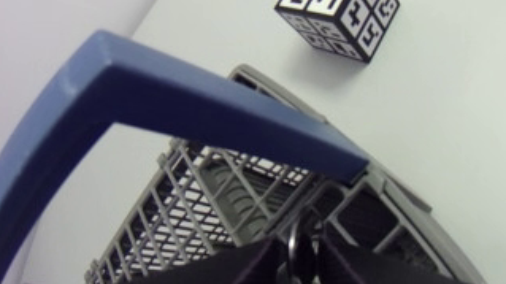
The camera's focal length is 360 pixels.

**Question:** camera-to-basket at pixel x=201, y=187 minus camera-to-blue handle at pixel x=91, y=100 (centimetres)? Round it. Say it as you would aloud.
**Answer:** Ten centimetres

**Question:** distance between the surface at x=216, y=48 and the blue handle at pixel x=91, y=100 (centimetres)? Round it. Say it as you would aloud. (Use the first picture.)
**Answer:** Thirty-four centimetres

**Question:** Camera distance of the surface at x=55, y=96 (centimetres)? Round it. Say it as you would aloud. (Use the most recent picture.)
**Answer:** Six centimetres

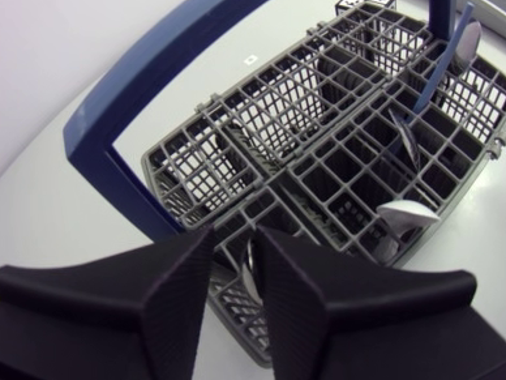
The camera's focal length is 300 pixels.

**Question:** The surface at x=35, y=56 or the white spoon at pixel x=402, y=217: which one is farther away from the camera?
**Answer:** The surface at x=35, y=56

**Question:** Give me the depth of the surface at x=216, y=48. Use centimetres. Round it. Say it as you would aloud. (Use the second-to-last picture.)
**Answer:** Thirty-nine centimetres

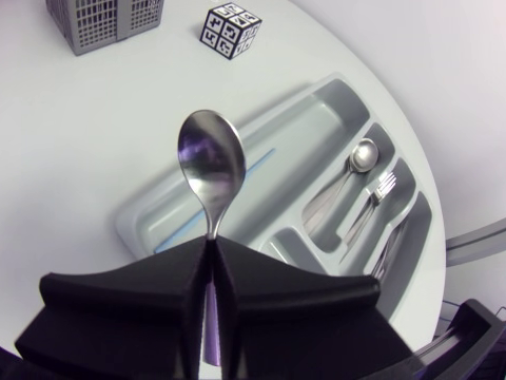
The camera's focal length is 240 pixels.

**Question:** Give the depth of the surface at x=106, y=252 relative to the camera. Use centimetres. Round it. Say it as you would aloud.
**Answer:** Eighteen centimetres

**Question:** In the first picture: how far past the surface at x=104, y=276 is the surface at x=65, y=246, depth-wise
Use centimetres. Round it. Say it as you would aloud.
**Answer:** Thirty centimetres

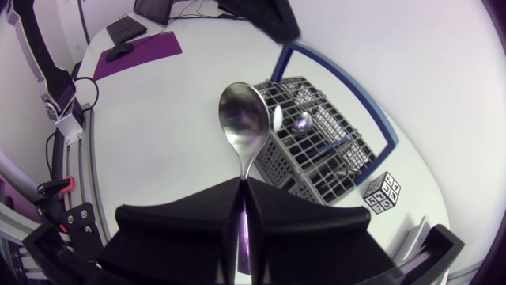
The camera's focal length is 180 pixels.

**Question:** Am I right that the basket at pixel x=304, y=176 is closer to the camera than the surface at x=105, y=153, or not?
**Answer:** Yes

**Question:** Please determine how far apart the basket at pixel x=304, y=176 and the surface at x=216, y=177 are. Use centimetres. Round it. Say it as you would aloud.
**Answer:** Seventeen centimetres

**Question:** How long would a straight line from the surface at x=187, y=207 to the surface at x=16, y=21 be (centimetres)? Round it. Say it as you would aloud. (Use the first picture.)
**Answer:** Forty-eight centimetres

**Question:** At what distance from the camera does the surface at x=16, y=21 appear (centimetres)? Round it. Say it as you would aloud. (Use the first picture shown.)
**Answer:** Forty-three centimetres

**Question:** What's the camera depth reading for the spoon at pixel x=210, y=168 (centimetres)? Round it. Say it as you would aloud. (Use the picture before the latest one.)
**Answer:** Ten centimetres

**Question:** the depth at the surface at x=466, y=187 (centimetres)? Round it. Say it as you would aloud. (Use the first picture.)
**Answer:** Nineteen centimetres

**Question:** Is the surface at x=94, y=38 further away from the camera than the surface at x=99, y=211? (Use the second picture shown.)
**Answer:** Yes

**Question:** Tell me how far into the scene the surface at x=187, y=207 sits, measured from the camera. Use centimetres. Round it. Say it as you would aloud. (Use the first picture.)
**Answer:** Sixteen centimetres

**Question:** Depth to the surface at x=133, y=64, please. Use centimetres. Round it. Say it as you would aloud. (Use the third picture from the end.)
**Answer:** Seven centimetres

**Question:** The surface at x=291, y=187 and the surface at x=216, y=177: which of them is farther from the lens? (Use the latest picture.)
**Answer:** The surface at x=216, y=177

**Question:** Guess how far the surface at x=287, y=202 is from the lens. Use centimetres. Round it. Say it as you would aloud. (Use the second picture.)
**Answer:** Fifteen centimetres

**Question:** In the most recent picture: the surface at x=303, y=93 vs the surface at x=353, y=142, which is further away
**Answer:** The surface at x=303, y=93

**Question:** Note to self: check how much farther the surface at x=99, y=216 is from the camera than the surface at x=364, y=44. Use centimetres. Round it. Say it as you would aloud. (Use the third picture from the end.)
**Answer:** Sixteen centimetres

